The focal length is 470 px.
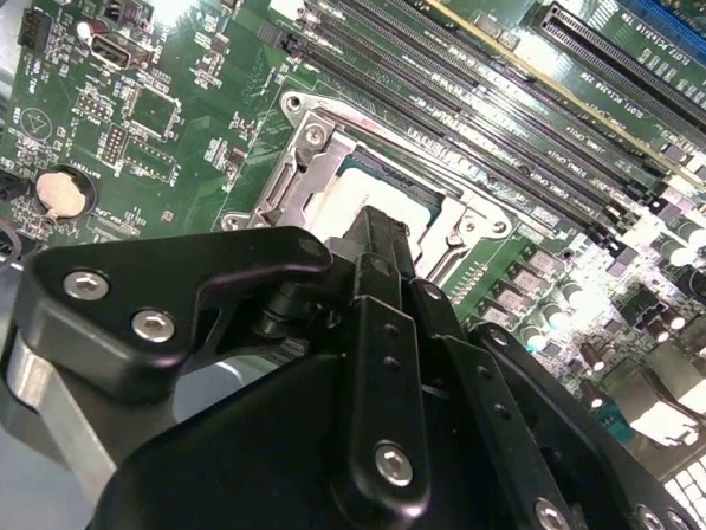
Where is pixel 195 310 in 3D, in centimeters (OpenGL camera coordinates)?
(-2.6, -0.8, -7.7)

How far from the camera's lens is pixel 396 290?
115mm

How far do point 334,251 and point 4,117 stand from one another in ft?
0.533

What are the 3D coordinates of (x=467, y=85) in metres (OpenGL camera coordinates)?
(0.041, 0.064, -0.166)

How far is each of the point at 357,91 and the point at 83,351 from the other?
134 millimetres

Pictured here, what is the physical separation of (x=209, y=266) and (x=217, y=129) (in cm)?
10.8

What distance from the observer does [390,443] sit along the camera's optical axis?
0.067 meters

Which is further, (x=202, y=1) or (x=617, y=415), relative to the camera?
(x=617, y=415)

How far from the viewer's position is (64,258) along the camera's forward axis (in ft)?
0.236

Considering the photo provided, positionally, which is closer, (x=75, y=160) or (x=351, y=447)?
(x=351, y=447)

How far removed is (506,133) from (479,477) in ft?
0.436

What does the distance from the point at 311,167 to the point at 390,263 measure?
0.066 meters

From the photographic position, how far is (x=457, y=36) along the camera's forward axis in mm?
159

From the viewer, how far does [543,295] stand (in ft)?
0.676

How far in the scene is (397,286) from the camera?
0.384 ft

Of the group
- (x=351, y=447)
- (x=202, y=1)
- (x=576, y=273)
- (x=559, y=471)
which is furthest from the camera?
(x=576, y=273)

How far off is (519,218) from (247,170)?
111 millimetres

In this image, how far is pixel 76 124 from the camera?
0.590 ft

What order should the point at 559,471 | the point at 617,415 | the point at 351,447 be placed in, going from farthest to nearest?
the point at 617,415, the point at 559,471, the point at 351,447

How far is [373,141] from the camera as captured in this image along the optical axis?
0.175m

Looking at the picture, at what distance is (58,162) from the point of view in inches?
7.37

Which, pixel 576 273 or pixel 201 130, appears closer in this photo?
pixel 201 130

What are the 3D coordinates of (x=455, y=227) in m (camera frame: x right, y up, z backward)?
(0.041, 0.015, -0.187)
